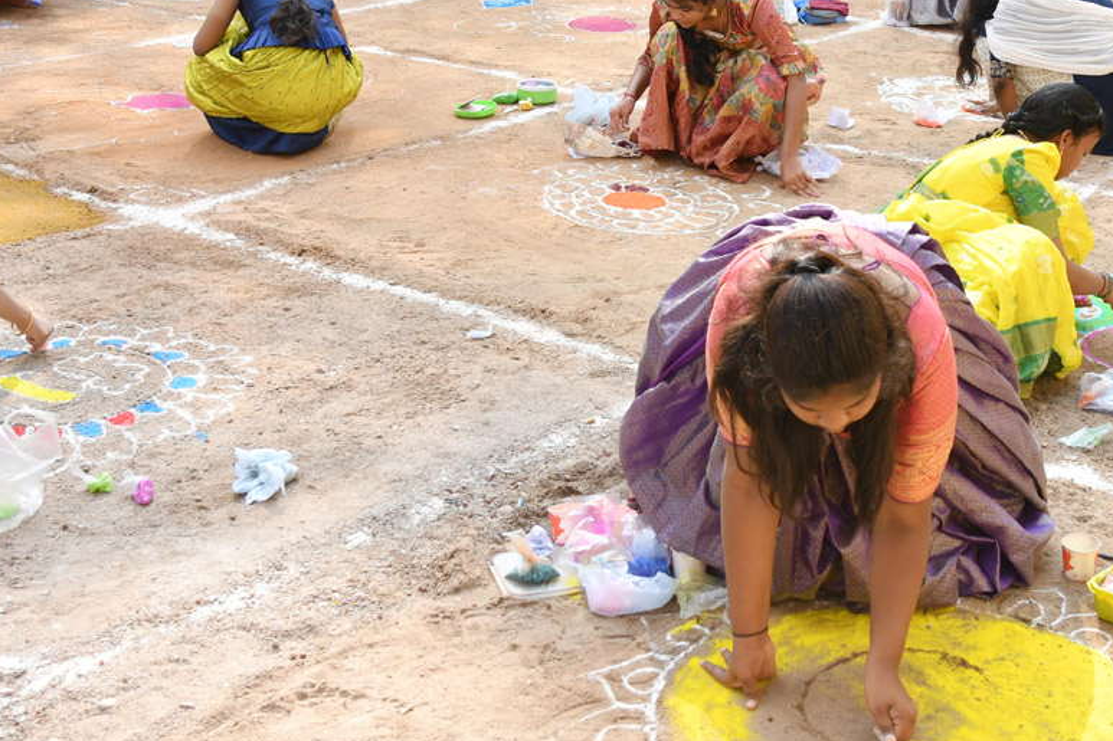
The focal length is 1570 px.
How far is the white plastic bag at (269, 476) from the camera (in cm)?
371.9
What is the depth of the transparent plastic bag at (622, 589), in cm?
318.4
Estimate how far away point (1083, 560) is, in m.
3.209
